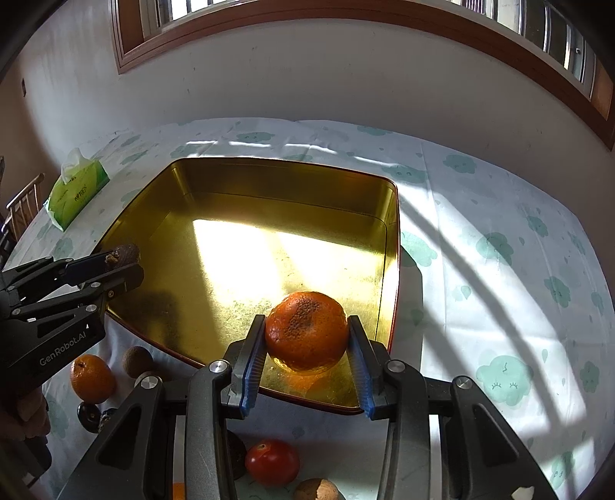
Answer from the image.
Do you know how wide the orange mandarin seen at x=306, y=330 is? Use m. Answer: ~0.037 m
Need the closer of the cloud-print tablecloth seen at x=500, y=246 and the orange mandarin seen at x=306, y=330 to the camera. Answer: the orange mandarin
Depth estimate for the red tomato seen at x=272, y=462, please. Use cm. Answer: ~8.7 cm
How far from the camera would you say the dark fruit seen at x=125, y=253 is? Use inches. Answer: ~5.7 in
